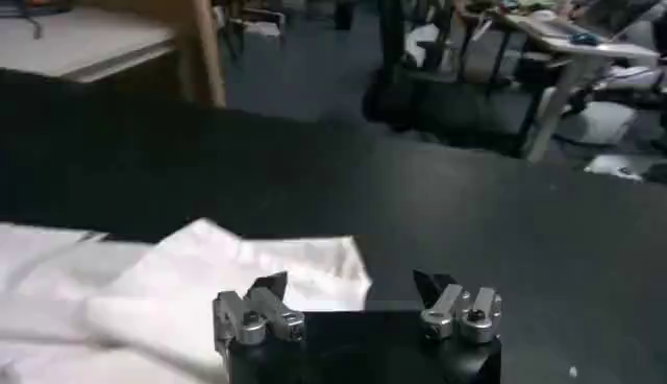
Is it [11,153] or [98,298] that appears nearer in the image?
[98,298]

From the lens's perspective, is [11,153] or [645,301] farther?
[11,153]

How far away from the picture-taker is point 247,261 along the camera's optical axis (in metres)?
0.324

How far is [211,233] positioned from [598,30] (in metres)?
1.710

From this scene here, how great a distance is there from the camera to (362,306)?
0.960 ft

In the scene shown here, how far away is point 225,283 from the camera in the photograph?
0.980 ft

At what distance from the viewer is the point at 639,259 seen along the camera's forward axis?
36.3 centimetres

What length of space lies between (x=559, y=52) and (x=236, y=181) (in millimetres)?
1377

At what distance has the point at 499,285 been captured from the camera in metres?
0.324

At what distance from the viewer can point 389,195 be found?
428 mm

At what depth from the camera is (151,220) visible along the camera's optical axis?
1.205ft

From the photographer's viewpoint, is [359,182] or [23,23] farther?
[23,23]

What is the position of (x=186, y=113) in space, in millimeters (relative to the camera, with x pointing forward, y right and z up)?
(590, -262, 145)

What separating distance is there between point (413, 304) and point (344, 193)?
170mm

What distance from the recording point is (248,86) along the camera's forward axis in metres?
2.869

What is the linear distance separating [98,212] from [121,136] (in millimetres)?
187

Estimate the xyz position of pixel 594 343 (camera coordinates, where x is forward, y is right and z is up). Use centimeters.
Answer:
(28.0, 21.5, -12.2)

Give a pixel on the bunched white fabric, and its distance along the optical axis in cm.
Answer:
(210, 271), 30.6 cm
